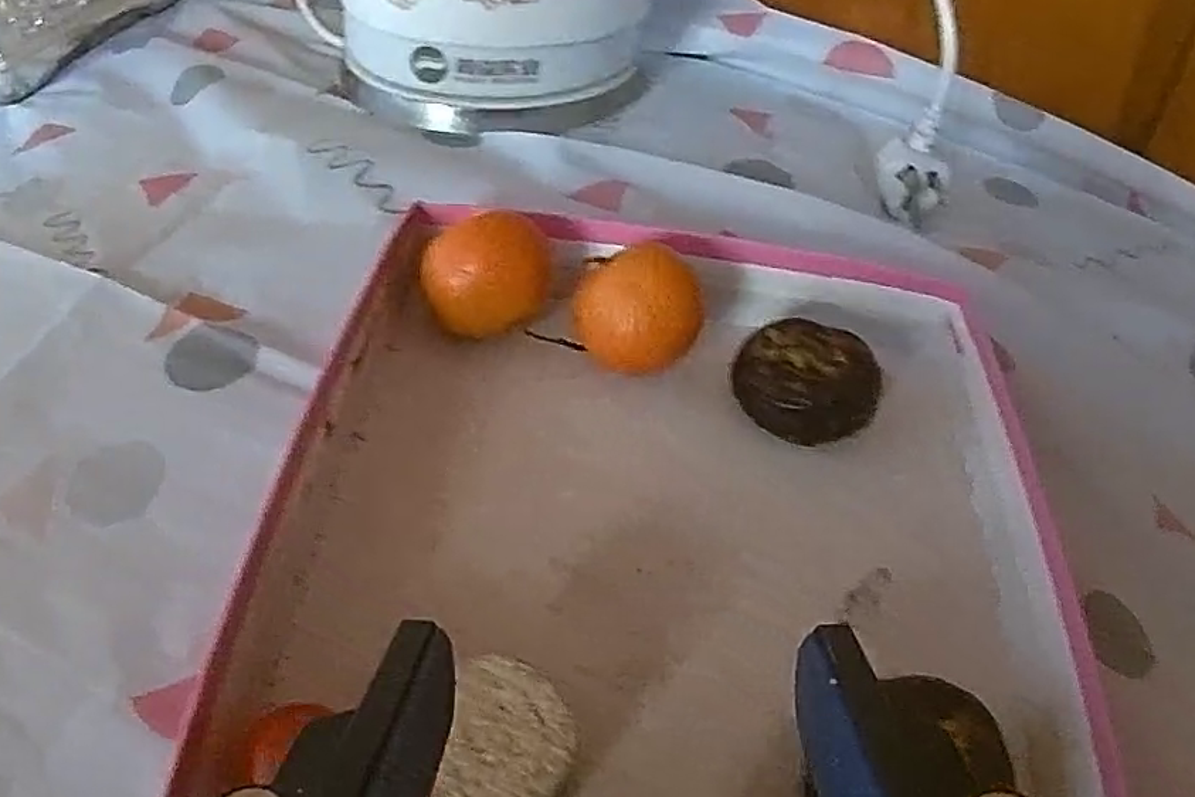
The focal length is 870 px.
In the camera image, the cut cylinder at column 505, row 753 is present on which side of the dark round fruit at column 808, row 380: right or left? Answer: Left
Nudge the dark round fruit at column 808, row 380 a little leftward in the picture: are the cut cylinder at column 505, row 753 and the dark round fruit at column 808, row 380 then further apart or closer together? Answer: Closer together
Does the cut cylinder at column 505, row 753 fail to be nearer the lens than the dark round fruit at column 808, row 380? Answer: No
